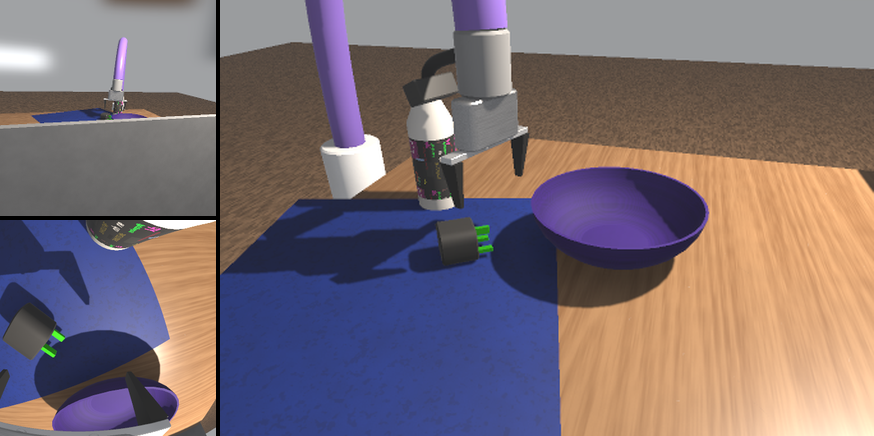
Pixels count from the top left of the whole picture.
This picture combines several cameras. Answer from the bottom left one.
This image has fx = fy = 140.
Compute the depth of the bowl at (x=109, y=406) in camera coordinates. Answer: 217 mm
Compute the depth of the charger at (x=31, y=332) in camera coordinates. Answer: 109 mm
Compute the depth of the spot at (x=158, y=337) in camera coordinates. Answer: 176 mm
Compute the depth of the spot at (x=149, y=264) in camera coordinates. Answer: 138 mm
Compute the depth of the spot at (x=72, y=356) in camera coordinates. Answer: 169 mm
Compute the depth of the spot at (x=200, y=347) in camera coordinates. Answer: 201 mm
